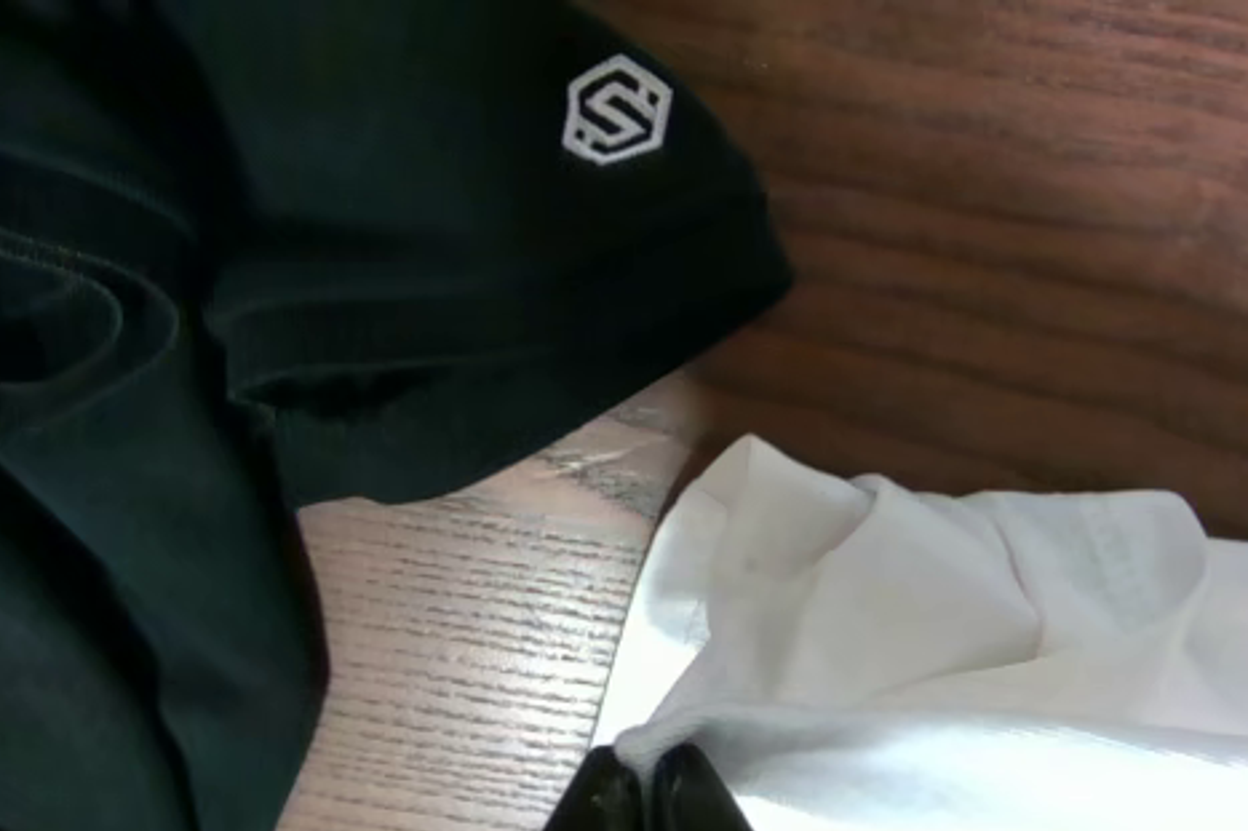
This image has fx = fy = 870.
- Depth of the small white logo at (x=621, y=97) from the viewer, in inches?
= 5.6
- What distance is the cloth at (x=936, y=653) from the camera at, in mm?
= 178
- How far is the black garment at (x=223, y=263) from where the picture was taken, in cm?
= 14.9
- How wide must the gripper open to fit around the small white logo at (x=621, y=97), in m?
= 0.016
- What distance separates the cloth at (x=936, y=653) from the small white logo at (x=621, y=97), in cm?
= 12.3
